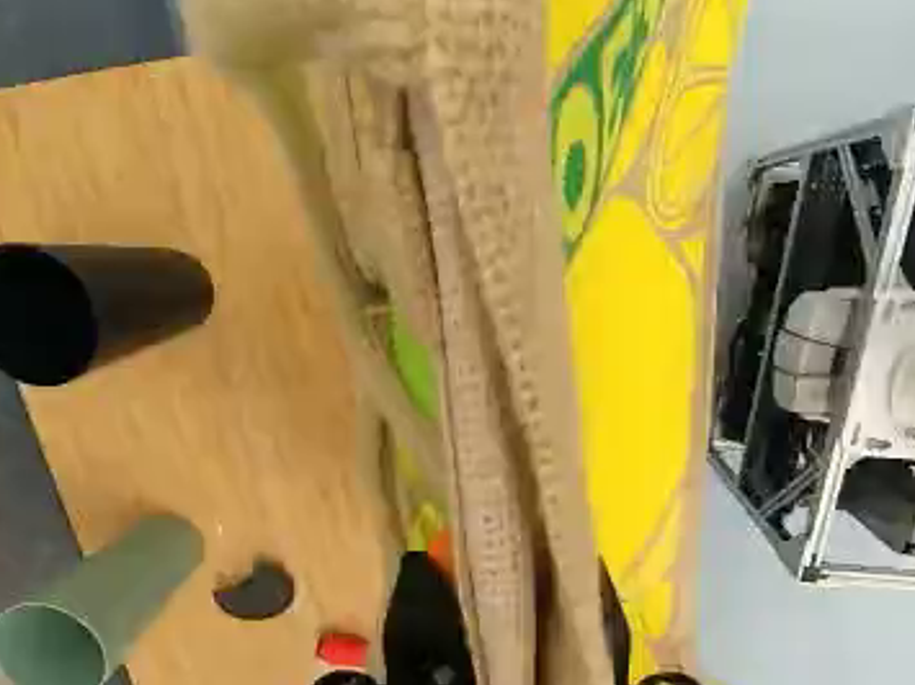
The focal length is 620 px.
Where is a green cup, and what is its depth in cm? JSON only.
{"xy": [57, 639], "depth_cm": 49.0}
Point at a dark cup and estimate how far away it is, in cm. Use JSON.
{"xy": [52, 310], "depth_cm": 44.1}
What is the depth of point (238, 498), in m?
0.600
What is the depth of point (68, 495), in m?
0.604
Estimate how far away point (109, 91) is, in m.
0.493
